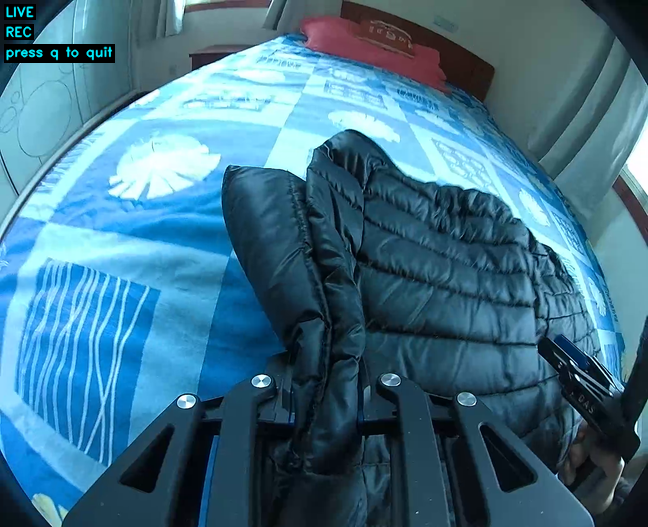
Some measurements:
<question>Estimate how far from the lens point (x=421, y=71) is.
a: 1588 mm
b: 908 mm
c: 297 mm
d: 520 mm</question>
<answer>b</answer>
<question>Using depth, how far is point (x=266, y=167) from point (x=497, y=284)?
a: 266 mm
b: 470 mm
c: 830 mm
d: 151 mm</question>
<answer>a</answer>
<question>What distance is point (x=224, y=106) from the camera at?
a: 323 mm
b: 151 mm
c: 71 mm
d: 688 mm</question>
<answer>a</answer>
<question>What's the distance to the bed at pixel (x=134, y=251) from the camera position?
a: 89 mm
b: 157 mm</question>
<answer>b</answer>
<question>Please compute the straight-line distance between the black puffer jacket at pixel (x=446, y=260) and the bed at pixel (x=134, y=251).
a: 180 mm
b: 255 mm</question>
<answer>b</answer>
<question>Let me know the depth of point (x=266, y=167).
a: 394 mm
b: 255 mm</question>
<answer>b</answer>
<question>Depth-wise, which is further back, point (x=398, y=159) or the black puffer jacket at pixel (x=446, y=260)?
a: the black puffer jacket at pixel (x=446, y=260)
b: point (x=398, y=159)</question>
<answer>b</answer>
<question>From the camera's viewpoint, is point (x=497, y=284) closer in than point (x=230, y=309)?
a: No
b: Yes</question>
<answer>a</answer>
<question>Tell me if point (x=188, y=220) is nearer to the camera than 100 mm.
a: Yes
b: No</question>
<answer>b</answer>
